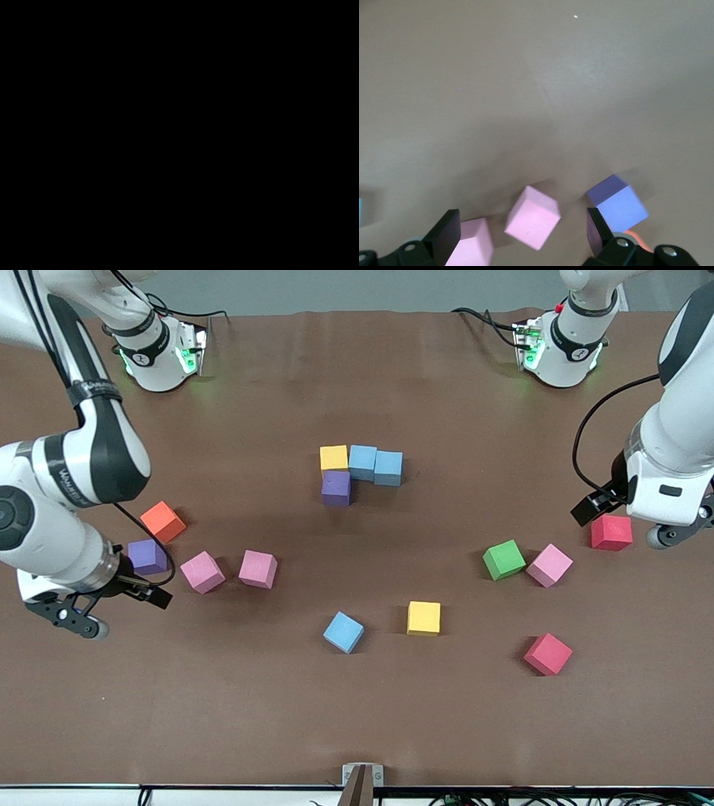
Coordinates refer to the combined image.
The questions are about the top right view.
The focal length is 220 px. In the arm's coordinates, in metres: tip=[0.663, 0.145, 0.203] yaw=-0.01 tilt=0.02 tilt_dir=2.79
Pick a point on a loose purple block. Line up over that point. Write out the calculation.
Loose purple block: at (617, 202)
Where the gripper would land: (532, 155)
Offset right in the image ≈ 0.129 m
Offset up in the image ≈ -0.062 m
Image right, in the arm's axes = (cos(yaw), sin(yaw)) = (cos(-0.01), sin(-0.01)) = (1.000, -0.010)
Image up, in the arm's axes = (-sin(yaw), cos(yaw)) = (0.010, 1.000)
Move = offset right × image right + offset up × image up = 0.129 × (1.000, -0.010) + (-0.062) × (0.010, 1.000) = (0.128, -0.063) m
Goal = tip + move = (0.663, 0.145) + (0.128, -0.063) = (0.791, 0.082) m
Distance to move = √(0.128² + (-0.063)²) = 0.143 m
Lined up before moving (within 0.02 m)? 0.143 ≥ 0.02, so no
